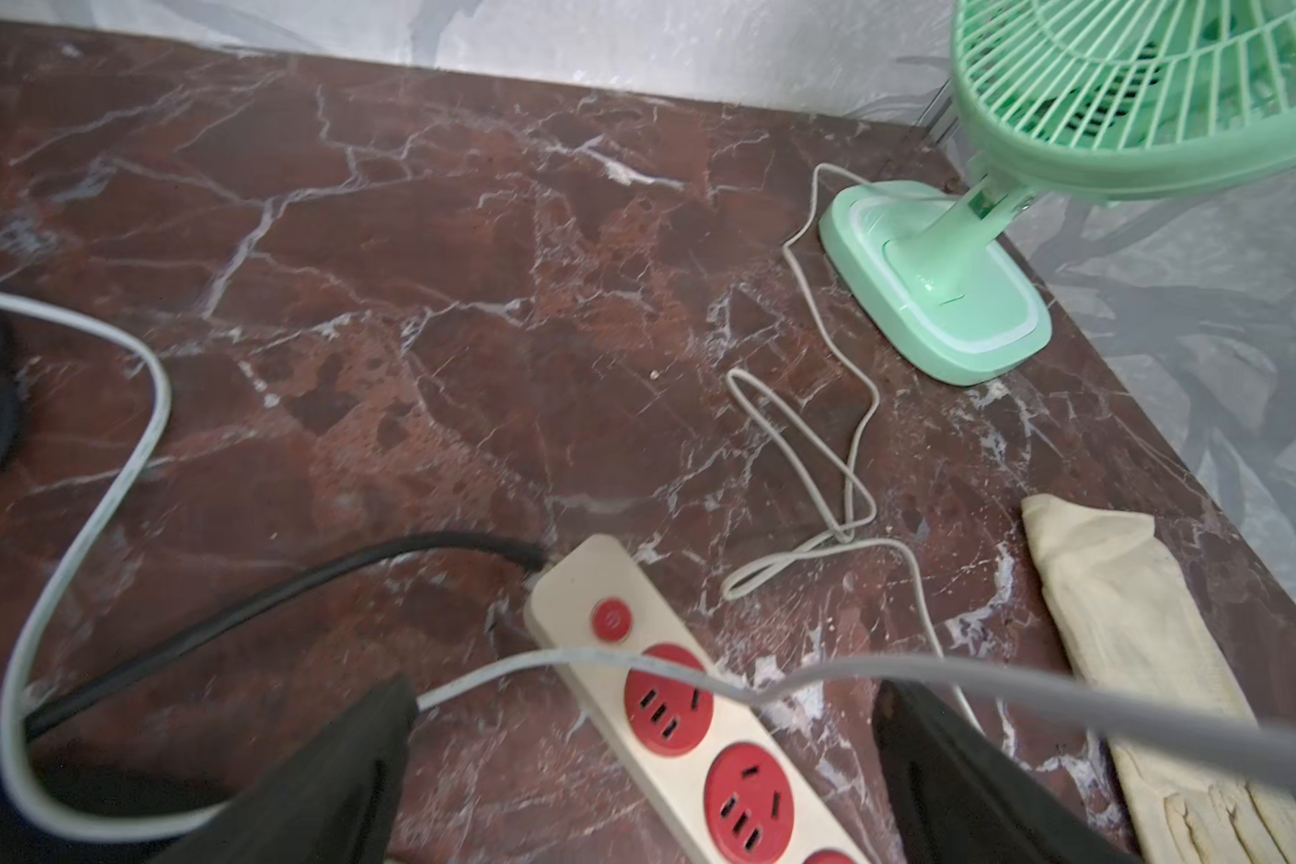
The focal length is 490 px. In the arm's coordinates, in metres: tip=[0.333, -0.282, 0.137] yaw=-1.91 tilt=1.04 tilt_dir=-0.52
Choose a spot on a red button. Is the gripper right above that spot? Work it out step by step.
Red button: at (610, 613)
Where the gripper would land: (552, 723)
Offset right in the image ≈ 0.015 m
Offset up in the image ≈ 0.035 m
Image right, in the arm's axes = (cos(yaw), sin(yaw)) = (cos(-1.91), sin(-1.91)) = (-0.333, -0.943)
Image up, in the arm's axes = (-sin(yaw), cos(yaw)) = (0.943, -0.333)
Move = offset right · image right + offset up · image up = 0.015 · (-0.333, -0.943) + 0.035 · (0.943, -0.333) = (0.028, -0.026) m
Goal = tip + move = (0.333, -0.282) + (0.028, -0.026) = (0.361, -0.308) m
Distance to move = √(0.028² + (-0.026)²) = 0.038 m
Lined up (within 0.02 m)? 0.038 ≥ 0.02, so no
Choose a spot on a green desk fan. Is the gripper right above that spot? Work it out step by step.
Green desk fan: at (1114, 97)
Where the gripper would land: (552, 723)
Offset right in the image ≈ 0.225 m
Offset up in the image ≈ 0.244 m
Image right, in the arm's axes = (cos(yaw), sin(yaw)) = (cos(-1.91), sin(-1.91)) = (-0.333, -0.943)
Image up, in the arm's axes = (-sin(yaw), cos(yaw)) = (0.943, -0.333)
Move = offset right · image right + offset up · image up = 0.225 · (-0.333, -0.943) + 0.244 · (0.943, -0.333) = (0.155, -0.293) m
Goal = tip + move = (0.333, -0.282) + (0.155, -0.293) = (0.488, -0.575) m
Distance to move = √(0.155² + (-0.293)²) = 0.331 m
Lined up (within 0.02 m)? 0.331 ≥ 0.02, so no
